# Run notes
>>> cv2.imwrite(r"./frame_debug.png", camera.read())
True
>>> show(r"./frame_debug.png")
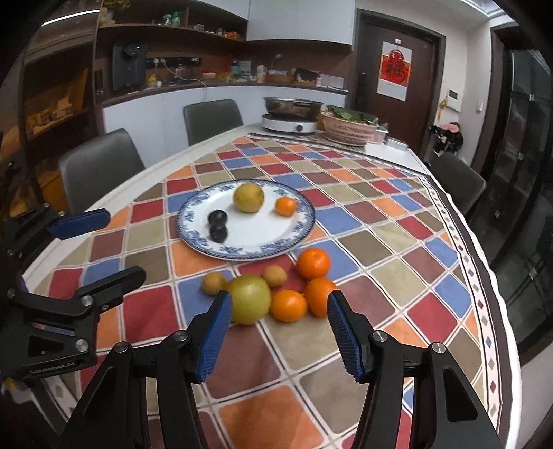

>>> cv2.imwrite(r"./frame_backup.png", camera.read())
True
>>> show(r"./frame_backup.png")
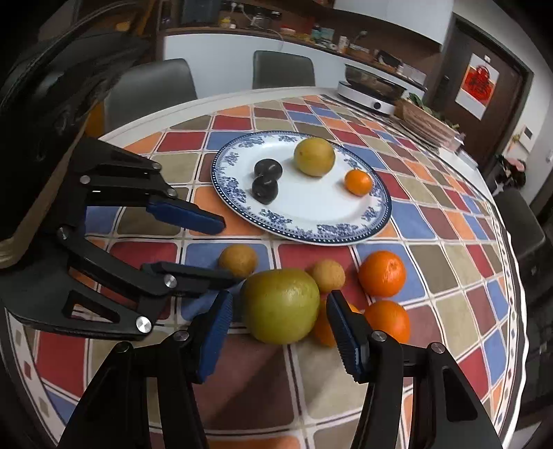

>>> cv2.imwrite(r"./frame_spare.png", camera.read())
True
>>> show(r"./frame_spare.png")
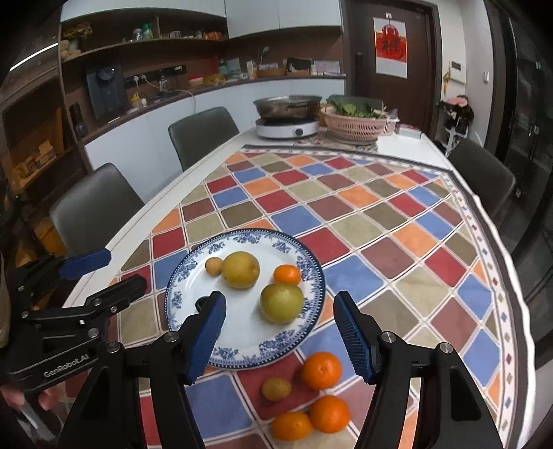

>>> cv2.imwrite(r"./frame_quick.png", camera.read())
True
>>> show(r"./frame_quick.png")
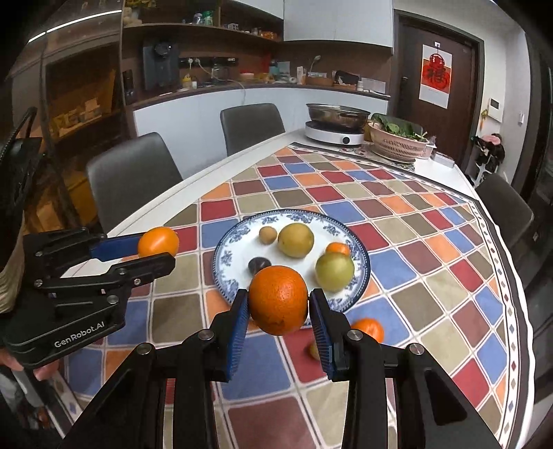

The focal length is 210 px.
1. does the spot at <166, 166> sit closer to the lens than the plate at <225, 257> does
No.
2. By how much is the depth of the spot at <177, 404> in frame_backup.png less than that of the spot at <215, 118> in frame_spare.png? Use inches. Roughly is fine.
33
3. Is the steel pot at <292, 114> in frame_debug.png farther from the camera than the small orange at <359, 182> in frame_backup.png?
Yes.
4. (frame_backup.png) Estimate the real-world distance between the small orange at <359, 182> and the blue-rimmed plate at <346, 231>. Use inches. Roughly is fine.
3
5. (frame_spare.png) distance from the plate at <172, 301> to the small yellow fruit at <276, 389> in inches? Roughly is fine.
7
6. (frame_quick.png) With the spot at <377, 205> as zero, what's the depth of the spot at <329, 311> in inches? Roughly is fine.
-13
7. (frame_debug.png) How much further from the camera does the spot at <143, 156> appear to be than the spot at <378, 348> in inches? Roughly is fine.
34
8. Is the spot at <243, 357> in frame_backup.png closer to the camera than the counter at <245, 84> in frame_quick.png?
Yes.
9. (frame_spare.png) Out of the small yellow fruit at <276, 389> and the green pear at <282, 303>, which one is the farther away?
green pear
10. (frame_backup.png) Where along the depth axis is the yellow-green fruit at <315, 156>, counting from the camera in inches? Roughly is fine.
9
